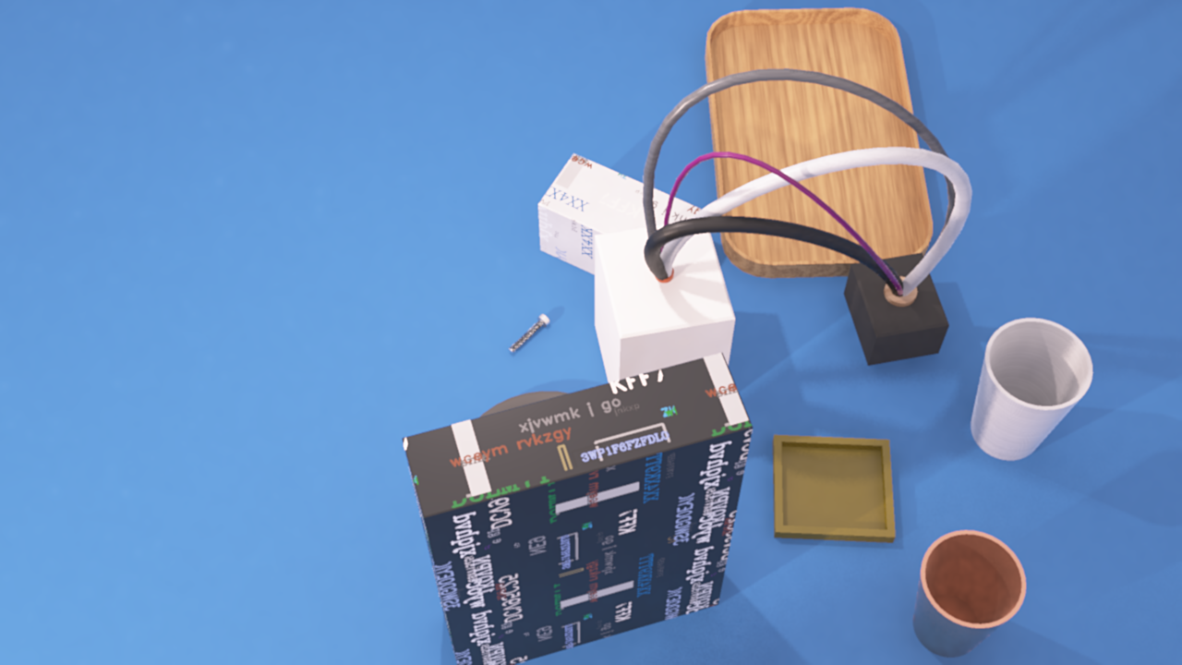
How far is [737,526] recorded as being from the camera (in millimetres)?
1226

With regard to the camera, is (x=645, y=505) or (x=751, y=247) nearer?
(x=645, y=505)

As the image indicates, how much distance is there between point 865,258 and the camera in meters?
1.194

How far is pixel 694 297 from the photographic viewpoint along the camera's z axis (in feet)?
3.852

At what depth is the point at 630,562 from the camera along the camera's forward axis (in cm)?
105.9

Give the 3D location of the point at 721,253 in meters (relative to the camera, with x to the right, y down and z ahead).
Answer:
(0.119, -0.072, 1.366)

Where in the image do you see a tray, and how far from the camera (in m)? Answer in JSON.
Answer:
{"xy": [833, 489], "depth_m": 1.240}

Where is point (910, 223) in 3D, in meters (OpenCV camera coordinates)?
(0.293, -0.099, 1.379)

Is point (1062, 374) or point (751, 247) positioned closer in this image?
point (1062, 374)

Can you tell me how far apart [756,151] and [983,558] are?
46.7 cm

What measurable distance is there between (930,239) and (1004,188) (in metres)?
0.109

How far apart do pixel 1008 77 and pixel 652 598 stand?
0.671 meters

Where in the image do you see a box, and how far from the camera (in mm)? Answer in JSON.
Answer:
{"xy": [583, 511], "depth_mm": 962}

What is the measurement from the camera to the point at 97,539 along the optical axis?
122.1cm

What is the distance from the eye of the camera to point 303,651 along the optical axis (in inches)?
46.14

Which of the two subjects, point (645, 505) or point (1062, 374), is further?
point (1062, 374)

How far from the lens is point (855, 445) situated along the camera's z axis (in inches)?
49.34

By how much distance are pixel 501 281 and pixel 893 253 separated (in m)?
0.355

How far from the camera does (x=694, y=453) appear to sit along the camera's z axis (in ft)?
3.084
